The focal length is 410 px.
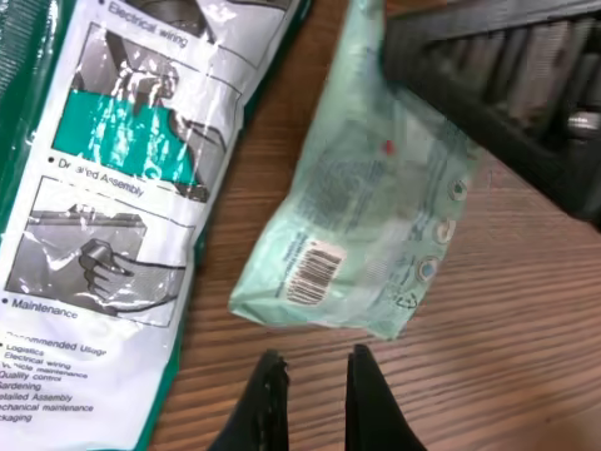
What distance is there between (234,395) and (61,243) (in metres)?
0.099

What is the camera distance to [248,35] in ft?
0.428

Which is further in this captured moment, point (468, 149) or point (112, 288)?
point (468, 149)

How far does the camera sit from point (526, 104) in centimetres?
11.6

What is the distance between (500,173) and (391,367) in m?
0.118

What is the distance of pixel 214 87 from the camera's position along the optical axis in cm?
13.1

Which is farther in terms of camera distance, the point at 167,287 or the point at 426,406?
the point at 426,406

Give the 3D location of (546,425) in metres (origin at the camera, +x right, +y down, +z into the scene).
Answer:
(0.187, 0.152, 0.294)

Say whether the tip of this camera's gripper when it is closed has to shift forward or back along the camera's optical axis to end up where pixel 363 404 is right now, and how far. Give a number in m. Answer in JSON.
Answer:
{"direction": "back", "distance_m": 0.025}

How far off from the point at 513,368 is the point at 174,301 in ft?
0.745

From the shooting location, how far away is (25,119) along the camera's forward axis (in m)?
0.121

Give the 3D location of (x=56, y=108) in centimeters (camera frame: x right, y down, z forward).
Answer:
(-7.1, -3.4, 12.2)

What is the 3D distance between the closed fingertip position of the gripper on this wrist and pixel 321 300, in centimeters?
7.0

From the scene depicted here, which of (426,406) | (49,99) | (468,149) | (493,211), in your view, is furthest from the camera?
(426,406)

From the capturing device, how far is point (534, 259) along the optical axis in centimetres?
23.4

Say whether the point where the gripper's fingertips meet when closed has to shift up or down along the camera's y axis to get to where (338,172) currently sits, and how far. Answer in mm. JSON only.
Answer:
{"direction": "up", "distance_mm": 53}

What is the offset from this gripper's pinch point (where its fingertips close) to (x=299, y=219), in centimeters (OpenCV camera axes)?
(-0.5, -3.6, 5.6)

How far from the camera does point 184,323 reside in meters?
0.167

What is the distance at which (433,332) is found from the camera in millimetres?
221

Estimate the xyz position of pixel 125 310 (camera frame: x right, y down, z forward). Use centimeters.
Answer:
(-5.9, 2.9, 14.2)

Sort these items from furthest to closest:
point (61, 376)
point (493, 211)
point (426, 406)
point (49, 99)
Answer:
point (426, 406), point (493, 211), point (61, 376), point (49, 99)

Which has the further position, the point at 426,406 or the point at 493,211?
the point at 426,406

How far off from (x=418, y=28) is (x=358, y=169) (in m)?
0.050

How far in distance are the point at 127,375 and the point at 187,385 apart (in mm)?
32

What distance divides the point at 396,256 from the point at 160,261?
89 mm

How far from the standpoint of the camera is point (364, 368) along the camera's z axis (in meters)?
0.081

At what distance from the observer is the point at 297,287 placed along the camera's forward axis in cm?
16.0
